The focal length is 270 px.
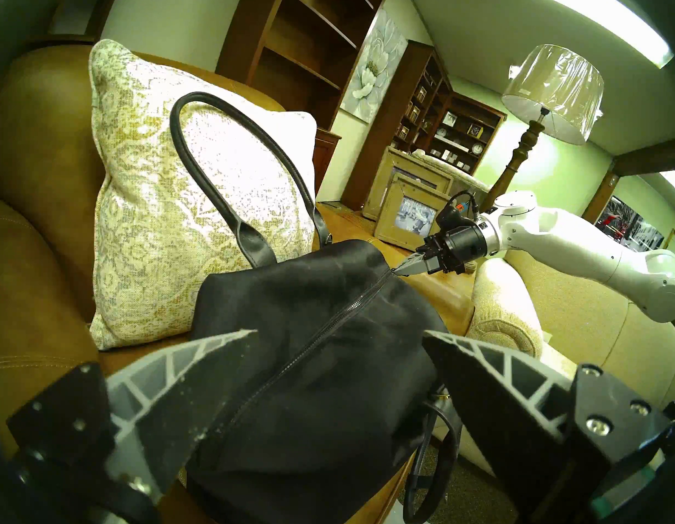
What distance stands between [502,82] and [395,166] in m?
3.69

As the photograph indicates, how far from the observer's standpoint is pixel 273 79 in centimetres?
167.6

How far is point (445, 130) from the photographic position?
13.653 ft

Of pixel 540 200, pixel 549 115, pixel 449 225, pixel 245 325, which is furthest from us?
pixel 540 200

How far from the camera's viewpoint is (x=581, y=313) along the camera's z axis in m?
1.11

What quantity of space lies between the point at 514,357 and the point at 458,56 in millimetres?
4550

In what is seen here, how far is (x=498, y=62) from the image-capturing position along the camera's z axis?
112.85 inches

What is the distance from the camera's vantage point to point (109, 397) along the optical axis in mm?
54

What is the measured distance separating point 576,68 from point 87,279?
4.748ft

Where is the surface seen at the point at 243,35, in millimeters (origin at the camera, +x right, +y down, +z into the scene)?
(-510, -1222, 1253)

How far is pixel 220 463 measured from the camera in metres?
0.15

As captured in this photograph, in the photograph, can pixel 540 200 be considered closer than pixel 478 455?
No

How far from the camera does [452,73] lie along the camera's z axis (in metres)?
3.87

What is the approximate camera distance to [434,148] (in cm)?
426.6

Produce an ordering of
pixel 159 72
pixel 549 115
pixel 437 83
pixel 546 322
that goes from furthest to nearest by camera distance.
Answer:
pixel 437 83, pixel 546 322, pixel 549 115, pixel 159 72

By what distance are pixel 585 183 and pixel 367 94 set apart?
139.17 inches

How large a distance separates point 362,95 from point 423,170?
200.8 cm

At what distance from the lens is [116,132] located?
0.28 m

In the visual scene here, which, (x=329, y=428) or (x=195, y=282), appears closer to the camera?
(x=329, y=428)

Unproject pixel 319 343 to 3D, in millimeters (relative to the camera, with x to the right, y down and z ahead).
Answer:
(-14, 66, 216)

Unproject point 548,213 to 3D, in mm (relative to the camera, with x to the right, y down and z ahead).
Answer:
(372, -86, 426)

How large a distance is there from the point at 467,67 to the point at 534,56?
11.631 feet

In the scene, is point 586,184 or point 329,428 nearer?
point 329,428
